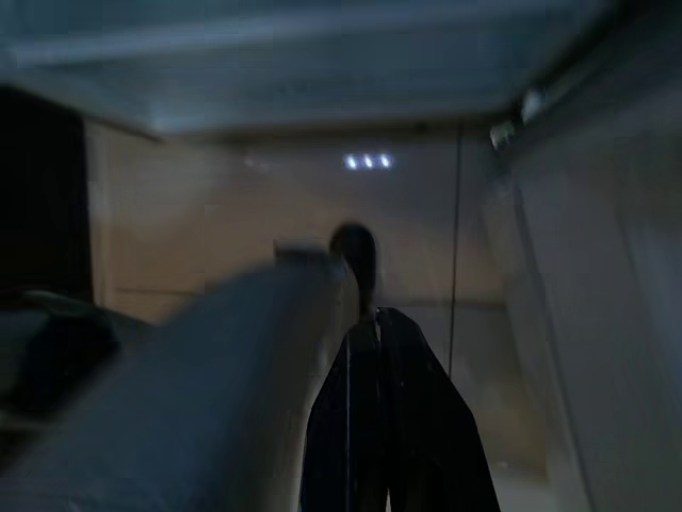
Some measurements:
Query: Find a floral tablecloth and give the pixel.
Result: no floral tablecloth in view
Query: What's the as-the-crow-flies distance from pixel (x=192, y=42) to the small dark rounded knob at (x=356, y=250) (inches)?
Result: approx. 14.1 in
